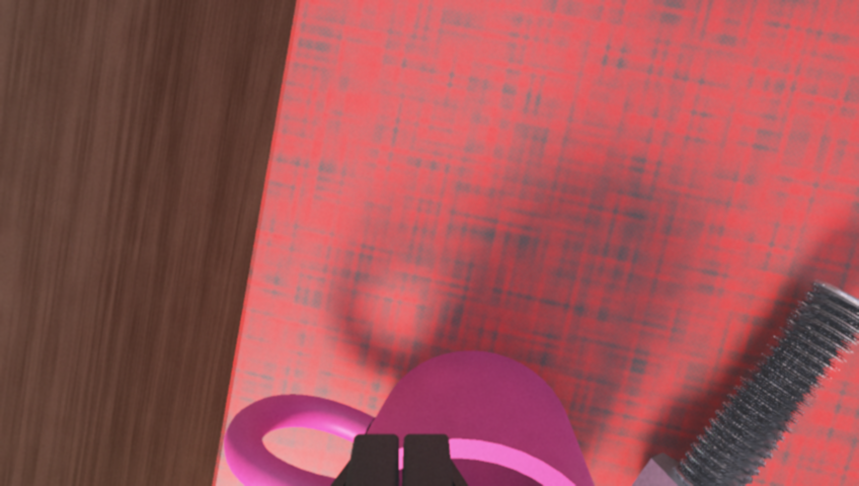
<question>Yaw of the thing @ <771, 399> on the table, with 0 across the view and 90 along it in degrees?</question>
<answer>58</answer>
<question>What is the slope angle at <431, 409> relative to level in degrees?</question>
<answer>88</answer>
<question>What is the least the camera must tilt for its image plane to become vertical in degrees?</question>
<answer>82</answer>
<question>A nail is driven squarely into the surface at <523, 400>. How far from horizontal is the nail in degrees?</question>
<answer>2</answer>
